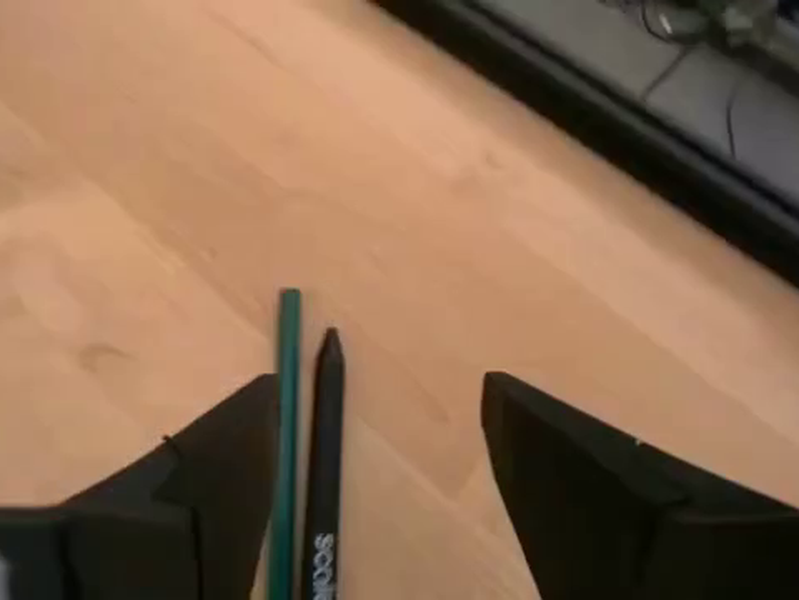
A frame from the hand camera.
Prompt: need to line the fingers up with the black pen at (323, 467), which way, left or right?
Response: left

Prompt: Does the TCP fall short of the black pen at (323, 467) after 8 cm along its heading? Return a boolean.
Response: false

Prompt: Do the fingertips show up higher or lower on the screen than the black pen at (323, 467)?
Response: higher

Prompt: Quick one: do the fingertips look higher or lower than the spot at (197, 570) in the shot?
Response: higher

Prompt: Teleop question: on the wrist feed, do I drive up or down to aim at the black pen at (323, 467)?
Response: down

